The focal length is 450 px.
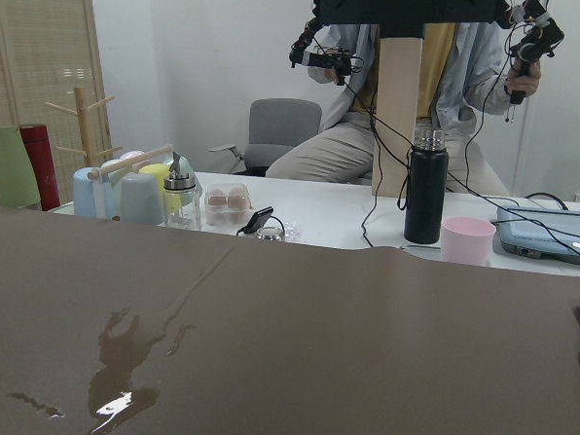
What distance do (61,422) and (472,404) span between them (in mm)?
315

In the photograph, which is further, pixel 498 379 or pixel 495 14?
pixel 495 14

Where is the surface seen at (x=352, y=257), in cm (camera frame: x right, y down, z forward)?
(8.4, 5.4, 60.7)

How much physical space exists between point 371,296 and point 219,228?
0.541 m

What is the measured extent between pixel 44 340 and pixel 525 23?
1.134m

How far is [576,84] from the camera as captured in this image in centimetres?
213.1

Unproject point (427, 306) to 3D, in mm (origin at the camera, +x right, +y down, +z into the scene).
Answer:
(149, 96, 490)

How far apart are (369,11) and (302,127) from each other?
133.6 centimetres

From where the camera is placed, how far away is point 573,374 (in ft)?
1.268

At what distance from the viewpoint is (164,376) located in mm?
387

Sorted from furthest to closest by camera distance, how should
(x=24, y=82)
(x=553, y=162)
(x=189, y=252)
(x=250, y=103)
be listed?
(x=250, y=103) → (x=553, y=162) → (x=24, y=82) → (x=189, y=252)

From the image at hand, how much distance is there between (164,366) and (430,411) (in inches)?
8.87

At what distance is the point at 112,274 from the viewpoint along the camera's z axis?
1.842 feet

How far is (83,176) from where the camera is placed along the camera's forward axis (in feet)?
2.582

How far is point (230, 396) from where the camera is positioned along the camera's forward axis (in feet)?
1.196

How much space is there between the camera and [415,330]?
17.68 inches

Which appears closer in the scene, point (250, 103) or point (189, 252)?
point (189, 252)

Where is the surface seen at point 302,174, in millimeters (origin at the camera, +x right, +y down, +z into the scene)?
(38, -134, 1419)

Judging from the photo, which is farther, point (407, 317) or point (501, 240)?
point (501, 240)

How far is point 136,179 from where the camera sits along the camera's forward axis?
0.767 m

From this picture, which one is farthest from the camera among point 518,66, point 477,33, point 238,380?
point 477,33

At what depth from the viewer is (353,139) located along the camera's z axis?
1.513 meters

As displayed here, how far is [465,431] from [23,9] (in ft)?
6.108
